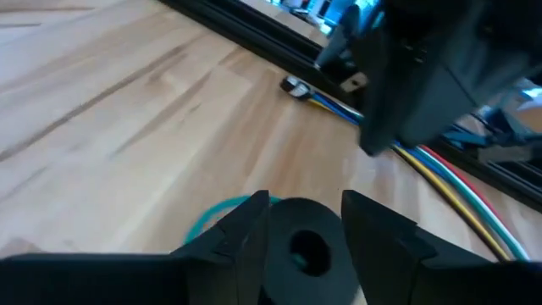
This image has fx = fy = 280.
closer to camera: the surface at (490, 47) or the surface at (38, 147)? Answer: the surface at (490, 47)
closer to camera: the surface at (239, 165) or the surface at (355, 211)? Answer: the surface at (355, 211)
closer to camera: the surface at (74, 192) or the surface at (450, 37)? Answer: the surface at (450, 37)
